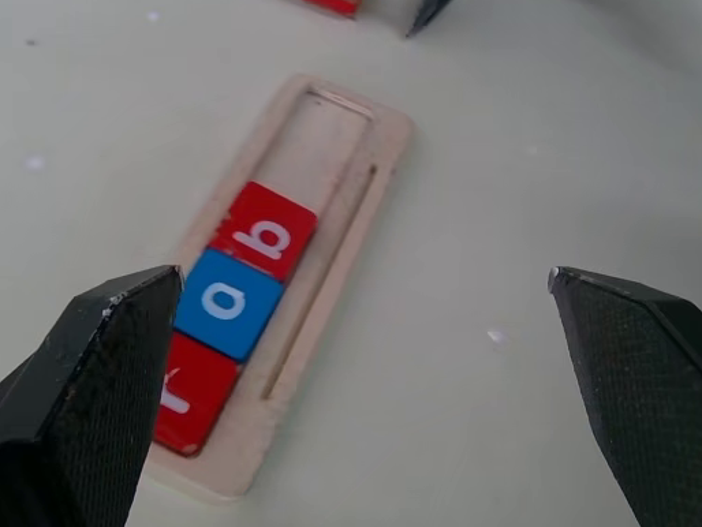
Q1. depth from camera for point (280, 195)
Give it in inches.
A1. 7.9 inches.

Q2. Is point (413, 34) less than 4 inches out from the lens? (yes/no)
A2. No.

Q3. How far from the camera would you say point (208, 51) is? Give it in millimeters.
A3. 227 millimeters.

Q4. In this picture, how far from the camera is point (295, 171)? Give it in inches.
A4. 8.3 inches.

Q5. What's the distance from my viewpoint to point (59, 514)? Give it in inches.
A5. 2.3 inches.

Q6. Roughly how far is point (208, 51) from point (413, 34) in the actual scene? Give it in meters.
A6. 0.098 meters.

